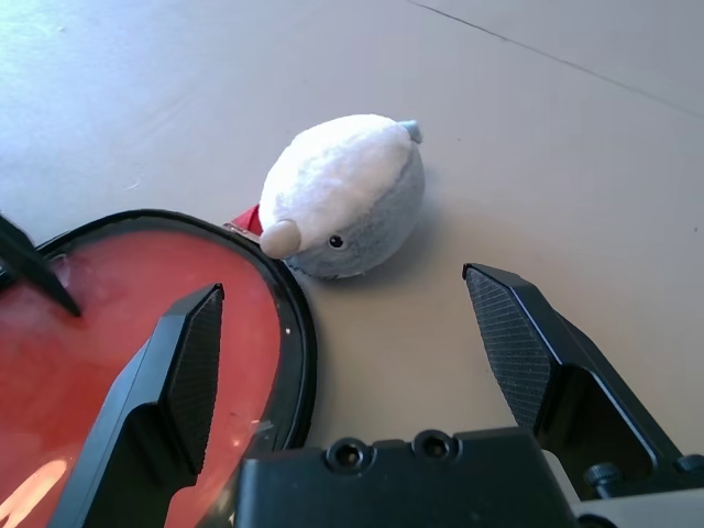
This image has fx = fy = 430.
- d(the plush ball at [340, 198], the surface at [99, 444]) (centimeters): 15.5
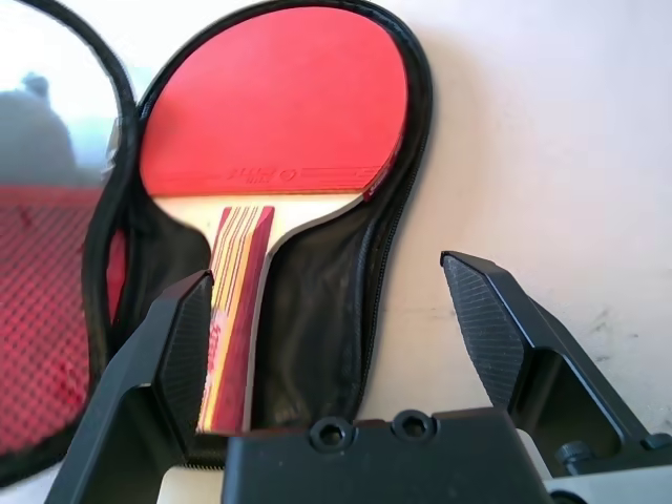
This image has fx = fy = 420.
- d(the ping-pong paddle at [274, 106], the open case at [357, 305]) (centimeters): 11.7
